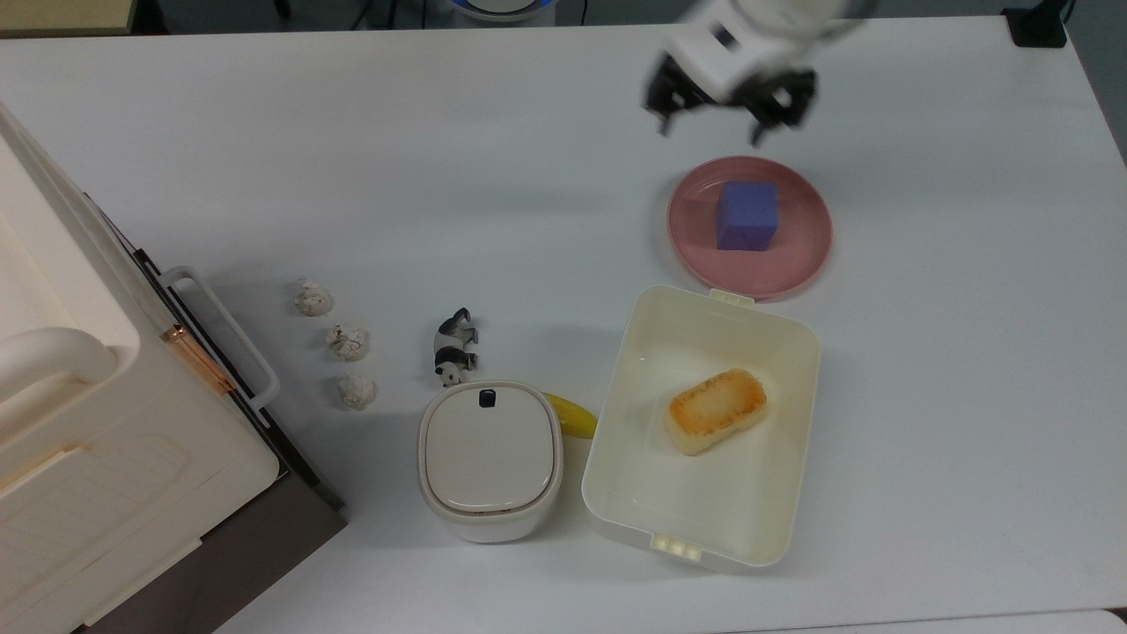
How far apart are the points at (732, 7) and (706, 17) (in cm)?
2.0
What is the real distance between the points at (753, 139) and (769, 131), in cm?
2.4
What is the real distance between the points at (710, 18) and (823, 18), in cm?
8.1
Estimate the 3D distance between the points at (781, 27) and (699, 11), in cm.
6.2
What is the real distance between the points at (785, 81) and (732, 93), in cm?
6.6
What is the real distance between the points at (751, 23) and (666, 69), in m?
0.121
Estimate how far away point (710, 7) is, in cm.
58.9
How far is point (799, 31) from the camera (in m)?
0.575
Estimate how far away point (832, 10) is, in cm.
57.5
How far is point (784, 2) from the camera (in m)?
0.552
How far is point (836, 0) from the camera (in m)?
0.566
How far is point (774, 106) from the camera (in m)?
0.749
